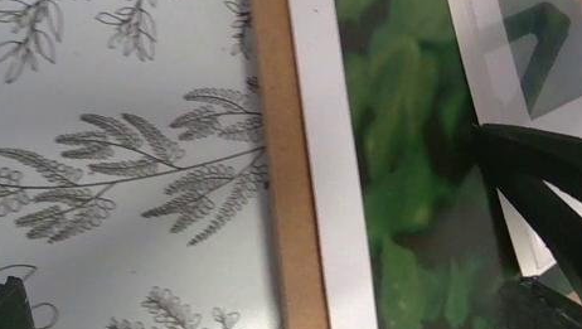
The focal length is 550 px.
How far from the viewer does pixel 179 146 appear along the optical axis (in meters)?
0.130

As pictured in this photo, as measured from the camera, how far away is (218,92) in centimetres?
13.6

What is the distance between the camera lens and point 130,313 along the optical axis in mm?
124

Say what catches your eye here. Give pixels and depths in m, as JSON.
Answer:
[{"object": "brown backing board", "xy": [276, 127], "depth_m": 0.140}, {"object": "tablecloth", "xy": [3, 64], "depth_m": 0.107}]

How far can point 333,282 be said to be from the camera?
15.0 cm

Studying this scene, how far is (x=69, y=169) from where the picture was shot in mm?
115

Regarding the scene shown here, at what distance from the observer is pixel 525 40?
0.666 ft

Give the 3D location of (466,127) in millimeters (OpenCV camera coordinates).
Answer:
(57, -12, 182)

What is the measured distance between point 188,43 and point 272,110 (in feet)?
0.089

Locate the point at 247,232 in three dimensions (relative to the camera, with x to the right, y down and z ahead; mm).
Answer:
(-11, 17, 141)

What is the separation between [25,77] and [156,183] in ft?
0.123

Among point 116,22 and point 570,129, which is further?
point 570,129

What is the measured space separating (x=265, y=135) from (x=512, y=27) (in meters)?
0.112

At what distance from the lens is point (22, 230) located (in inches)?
4.33

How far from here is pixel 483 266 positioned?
0.186 metres

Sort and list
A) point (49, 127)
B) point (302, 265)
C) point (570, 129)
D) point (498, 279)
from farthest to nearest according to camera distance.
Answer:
point (570, 129) → point (498, 279) → point (302, 265) → point (49, 127)

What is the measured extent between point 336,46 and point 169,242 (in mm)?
69

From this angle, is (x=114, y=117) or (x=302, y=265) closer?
(x=114, y=117)
